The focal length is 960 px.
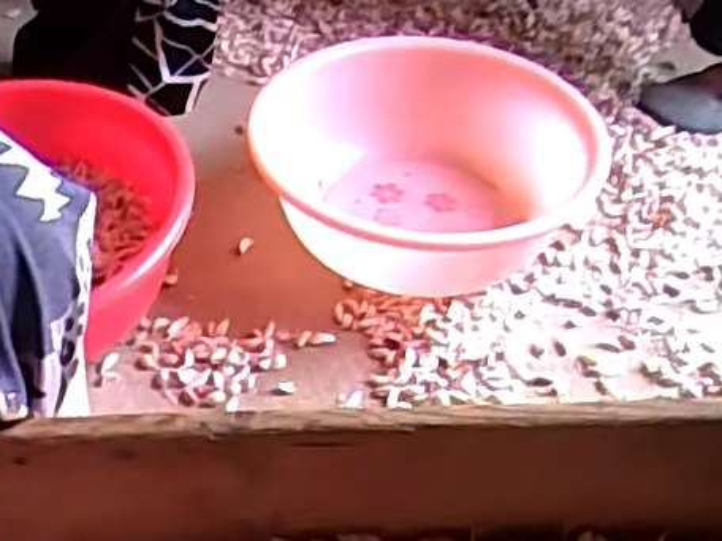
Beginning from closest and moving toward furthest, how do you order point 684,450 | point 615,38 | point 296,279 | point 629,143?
point 684,450 < point 296,279 < point 629,143 < point 615,38

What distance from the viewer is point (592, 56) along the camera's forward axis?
127.7 centimetres

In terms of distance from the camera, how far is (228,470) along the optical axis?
355 mm

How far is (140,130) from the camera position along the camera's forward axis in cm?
98.7

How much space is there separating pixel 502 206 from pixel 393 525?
751mm

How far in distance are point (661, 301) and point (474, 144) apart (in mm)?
267

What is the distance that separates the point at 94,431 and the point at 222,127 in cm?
93.6

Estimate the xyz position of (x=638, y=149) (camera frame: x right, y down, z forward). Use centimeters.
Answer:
(33.2, -14.5, 115.0)

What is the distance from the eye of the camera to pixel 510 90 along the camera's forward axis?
104.9 centimetres

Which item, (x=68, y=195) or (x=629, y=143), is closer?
(x=68, y=195)

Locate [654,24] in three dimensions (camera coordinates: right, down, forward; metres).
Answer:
(0.414, -0.347, 1.357)

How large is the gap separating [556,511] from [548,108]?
733 mm

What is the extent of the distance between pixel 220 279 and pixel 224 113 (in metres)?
0.308

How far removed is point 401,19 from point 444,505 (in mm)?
1107

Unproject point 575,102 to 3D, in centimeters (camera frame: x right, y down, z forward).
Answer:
(23.1, -18.2, 103.5)

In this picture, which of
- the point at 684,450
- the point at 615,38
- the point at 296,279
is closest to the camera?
the point at 684,450

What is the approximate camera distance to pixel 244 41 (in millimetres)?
1336

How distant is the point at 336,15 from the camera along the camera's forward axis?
4.472 ft

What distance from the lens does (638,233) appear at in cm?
105.1

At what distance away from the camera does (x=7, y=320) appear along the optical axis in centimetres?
33.6

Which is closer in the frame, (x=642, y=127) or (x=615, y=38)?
(x=642, y=127)

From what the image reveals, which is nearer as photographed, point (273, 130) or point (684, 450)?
point (684, 450)

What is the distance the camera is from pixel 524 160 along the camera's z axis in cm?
107.0
